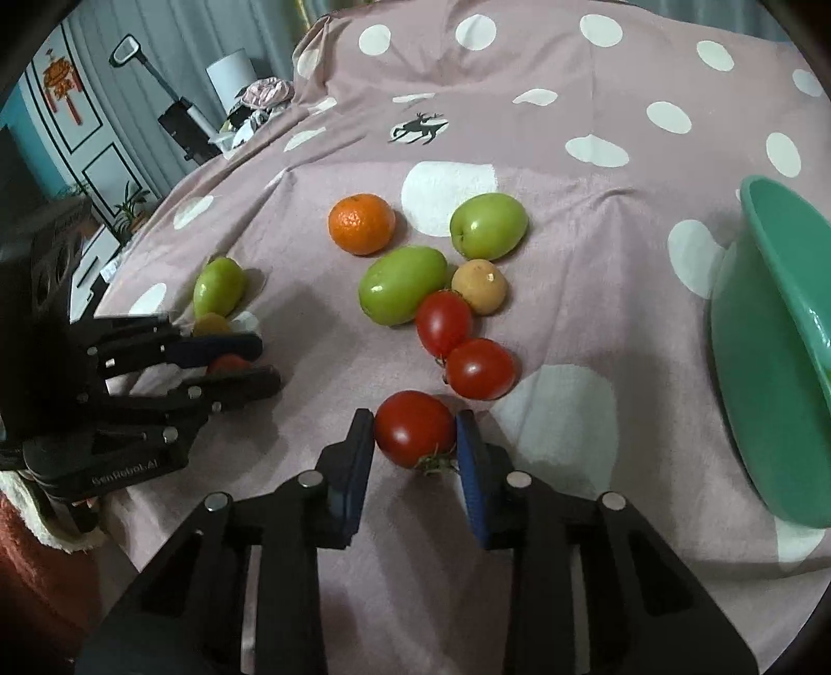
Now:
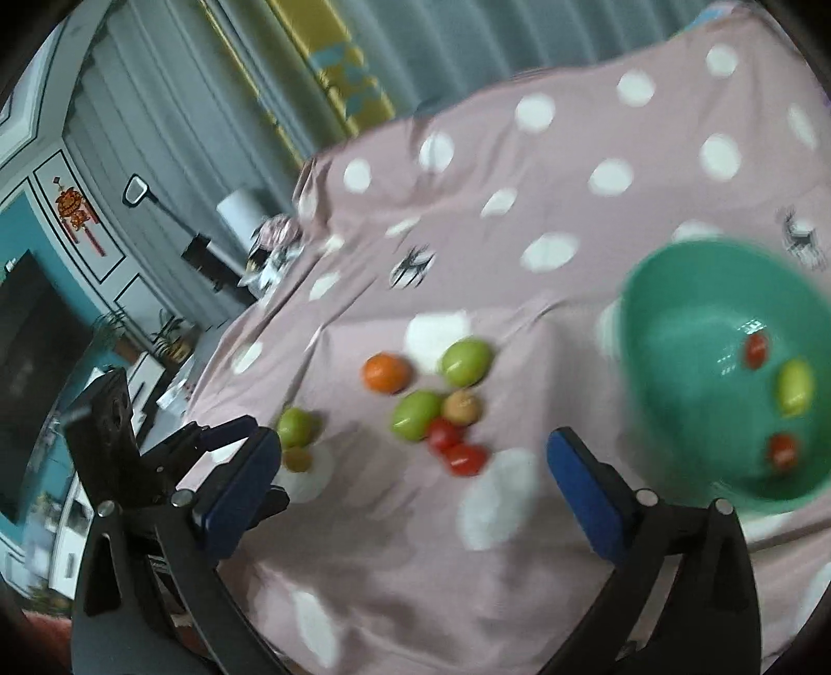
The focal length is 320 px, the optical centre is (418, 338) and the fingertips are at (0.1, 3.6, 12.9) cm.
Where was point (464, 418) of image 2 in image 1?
[485, 301]
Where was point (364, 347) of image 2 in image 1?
[340, 192]
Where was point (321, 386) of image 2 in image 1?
[270, 236]
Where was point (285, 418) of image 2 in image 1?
[207, 271]
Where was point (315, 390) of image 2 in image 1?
[260, 241]
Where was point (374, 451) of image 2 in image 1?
[326, 331]
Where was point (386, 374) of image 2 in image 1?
[365, 221]
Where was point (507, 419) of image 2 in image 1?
[553, 317]
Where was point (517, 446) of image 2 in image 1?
[571, 358]
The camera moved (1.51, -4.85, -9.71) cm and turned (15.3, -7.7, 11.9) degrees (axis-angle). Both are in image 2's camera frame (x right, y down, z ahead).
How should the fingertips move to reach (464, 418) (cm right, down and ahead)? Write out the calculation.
In image 1: (485, 301)
Lens distortion: small
With the camera's turn undone = (485, 301) rotated by (-15.3, 7.7, -11.9) degrees = (531, 368)
Disparity in x = 531 - 464 = 67 px
Pixels from centre = 531 - 418 = 113 px
Depth = (focal length * move right - pixels from centre * move ahead) / disparity = (320 * 1.51 - 113 * (-9.71)) / 67 = (483.2 - (-1097.23)) / 67 = 1580.43 / 67 = 23.6 cm
Right of the camera: about 3.5 cm
Down from the camera: about 6.1 cm
Offset = (right, down, depth) - fingertips = (3.5, 6.1, 23.6) - (0.1, 3.6, 12.9) = (3.4, 2.5, 10.7) cm
Between the fingers? no
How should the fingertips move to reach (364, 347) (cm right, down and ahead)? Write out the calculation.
In image 1: (340, 192)
Lens distortion: too large to triangulate
Depth: about 35.6 cm
Right of the camera = (x - centre x) * depth / focal length = (364 - 418) * 35.6 / 320 = -6.0 cm
Down from the camera = (y - centre y) * depth / focal length = (347 - 338) * 35.6 / 320 = 1.0 cm
Offset = (right, down, depth) - fingertips = (-6.0, 1.0, 35.6) - (0.1, 3.6, 12.9) = (-6.1, -2.6, 22.7) cm
Between the fingers? no
